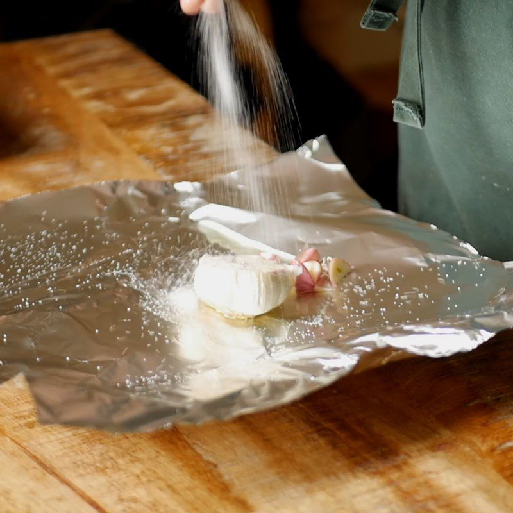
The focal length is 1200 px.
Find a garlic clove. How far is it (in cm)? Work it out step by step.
Location: (304, 279)
Edges: (298, 260), (307, 292)
Size in pixels = sqrt((307 - 298)**2 + (292 - 260)**2) = 33 px
Actual size ~ 2.0 cm
Depth = focal length * actual size / size in pixels = 1200 * 2.0 / 33 = 72.7 cm
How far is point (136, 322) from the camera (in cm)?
69.5
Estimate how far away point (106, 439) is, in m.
0.610
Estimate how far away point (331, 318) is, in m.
0.698
